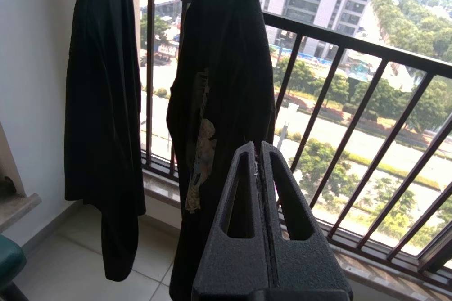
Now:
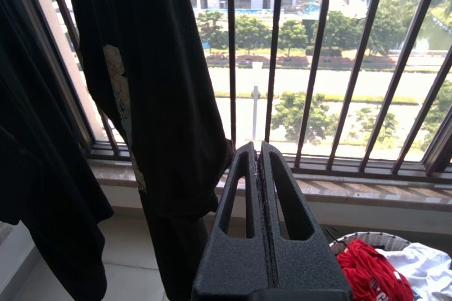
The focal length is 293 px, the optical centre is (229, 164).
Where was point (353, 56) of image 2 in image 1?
[389, 125]
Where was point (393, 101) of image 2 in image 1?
[416, 180]
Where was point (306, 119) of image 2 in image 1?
[329, 172]
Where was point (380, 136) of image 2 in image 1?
[393, 210]
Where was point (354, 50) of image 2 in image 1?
[390, 120]
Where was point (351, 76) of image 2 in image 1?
[384, 144]
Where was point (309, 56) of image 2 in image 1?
[346, 113]
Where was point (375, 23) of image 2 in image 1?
[419, 101]
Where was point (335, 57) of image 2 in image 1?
[370, 121]
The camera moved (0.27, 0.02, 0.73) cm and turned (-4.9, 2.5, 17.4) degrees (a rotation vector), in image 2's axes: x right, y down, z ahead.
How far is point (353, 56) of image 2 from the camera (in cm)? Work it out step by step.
Same point in image 1: (389, 125)
Lens distortion: small
With the camera's turn undone = (389, 125) rotated by (4.9, -2.5, -17.4) degrees = (354, 56)
Disparity in x = 354 − 353 = 1 px, too small to triangulate
Depth ≈ 90.5 cm
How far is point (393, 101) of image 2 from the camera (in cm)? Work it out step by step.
Same point in image 1: (416, 180)
Lens distortion: small
With the camera's turn undone = (416, 180) rotated by (4.9, -2.5, -17.4) degrees = (392, 102)
Disparity in x = 392 − 393 = -1 px, too small to triangulate
Depth ≈ 98.7 cm
